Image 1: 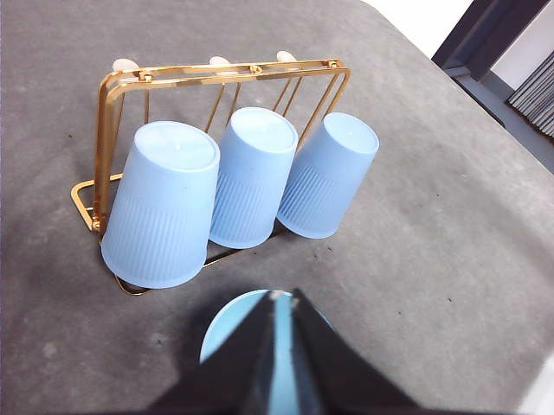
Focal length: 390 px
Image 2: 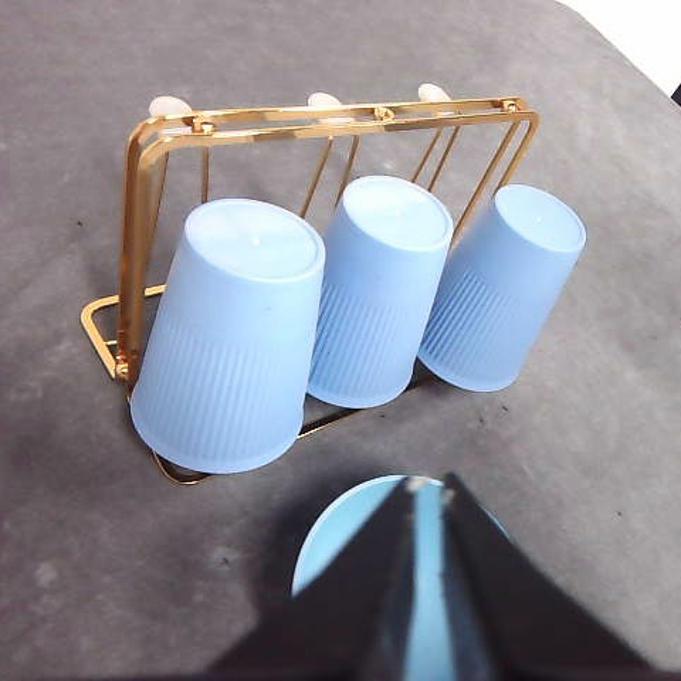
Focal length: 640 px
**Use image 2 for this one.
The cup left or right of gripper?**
Left.

